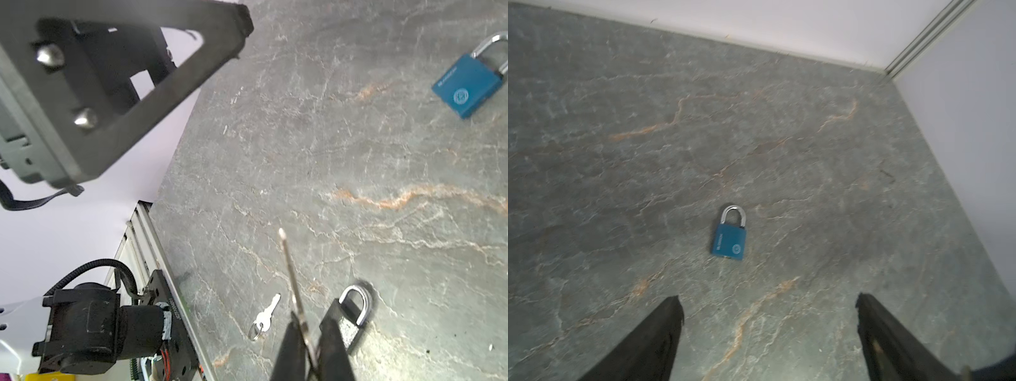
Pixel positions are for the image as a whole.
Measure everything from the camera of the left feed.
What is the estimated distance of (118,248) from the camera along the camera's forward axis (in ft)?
2.58

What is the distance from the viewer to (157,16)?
0.371 ft

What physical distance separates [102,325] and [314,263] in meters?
0.27

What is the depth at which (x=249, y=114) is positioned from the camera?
46.6 cm

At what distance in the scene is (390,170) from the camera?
253mm

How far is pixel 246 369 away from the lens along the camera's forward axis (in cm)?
34.9

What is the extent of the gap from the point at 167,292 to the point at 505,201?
47.4 centimetres

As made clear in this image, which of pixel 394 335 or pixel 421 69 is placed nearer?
pixel 394 335

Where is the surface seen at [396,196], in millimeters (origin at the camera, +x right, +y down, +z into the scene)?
(120, 5, 244)

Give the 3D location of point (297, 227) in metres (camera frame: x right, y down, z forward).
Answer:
(0.048, 0.035, 0.333)

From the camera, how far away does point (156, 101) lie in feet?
0.41

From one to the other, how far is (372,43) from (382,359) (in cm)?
27.2

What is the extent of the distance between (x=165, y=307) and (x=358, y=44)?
1.421 ft

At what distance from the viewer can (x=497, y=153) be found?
0.19 m

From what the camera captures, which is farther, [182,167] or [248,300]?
[182,167]

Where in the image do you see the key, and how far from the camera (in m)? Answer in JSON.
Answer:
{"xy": [264, 318], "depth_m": 0.340}

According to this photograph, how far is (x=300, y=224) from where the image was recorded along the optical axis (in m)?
0.33

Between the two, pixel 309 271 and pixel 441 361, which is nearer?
pixel 441 361
